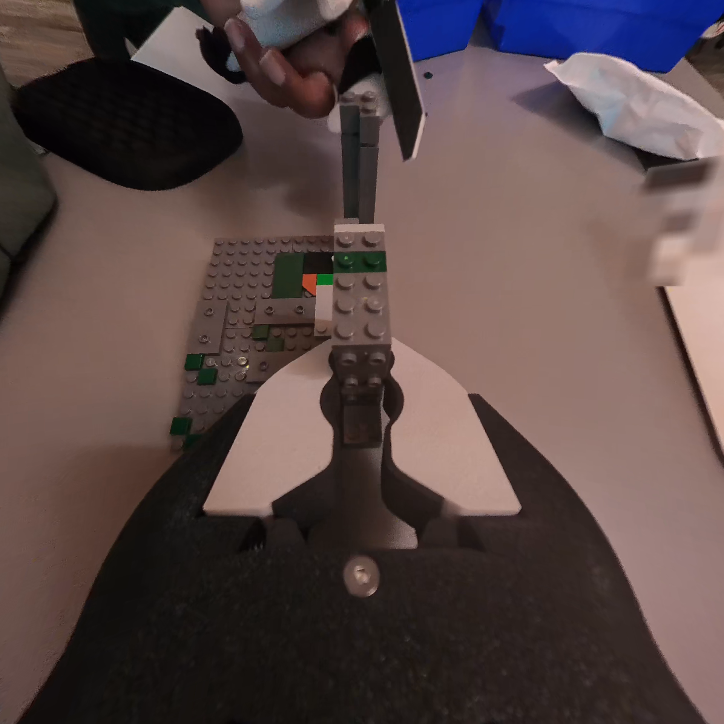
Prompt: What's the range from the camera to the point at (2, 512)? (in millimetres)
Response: roughly 139 millimetres

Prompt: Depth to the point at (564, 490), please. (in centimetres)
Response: roughly 6.7 centimetres

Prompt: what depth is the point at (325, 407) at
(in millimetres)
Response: roughly 97 millimetres

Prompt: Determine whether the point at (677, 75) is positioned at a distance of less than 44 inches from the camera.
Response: yep

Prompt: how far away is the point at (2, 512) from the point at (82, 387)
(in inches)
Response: roughly 2.5 inches

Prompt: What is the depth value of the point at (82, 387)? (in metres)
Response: roughly 0.168 metres

